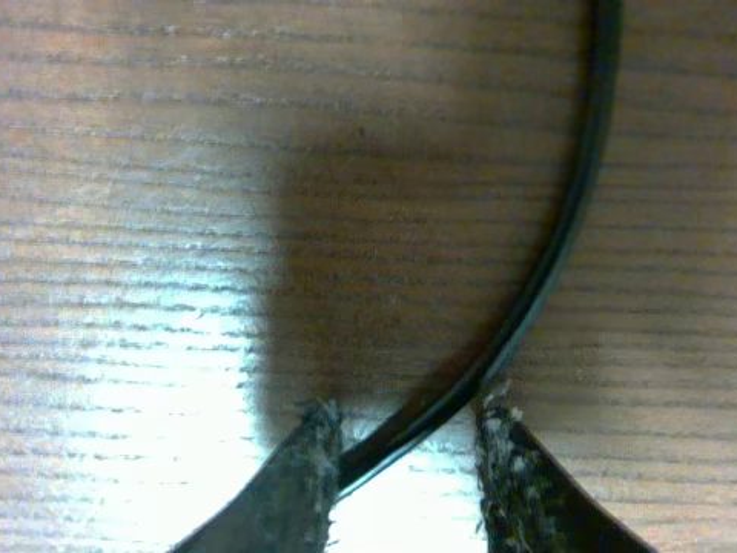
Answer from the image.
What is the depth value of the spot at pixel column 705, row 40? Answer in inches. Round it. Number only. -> 3
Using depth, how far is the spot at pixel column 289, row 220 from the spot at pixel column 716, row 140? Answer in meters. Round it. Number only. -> 0.08
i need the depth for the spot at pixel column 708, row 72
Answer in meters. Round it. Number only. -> 0.08
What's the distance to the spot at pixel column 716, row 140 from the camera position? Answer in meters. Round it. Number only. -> 0.08
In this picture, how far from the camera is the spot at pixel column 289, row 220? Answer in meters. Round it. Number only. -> 0.09
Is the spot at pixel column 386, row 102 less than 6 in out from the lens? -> Yes
